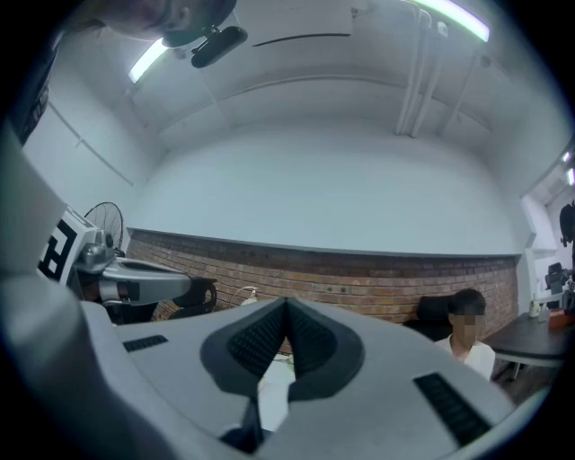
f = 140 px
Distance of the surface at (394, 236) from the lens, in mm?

about 717 mm

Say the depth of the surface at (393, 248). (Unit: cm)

about 69.3 cm

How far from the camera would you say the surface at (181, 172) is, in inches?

about 57.8 in

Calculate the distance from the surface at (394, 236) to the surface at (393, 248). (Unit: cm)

about 8.0 cm

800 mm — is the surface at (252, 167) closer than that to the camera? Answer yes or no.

no

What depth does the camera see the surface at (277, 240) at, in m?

about 0.842 m

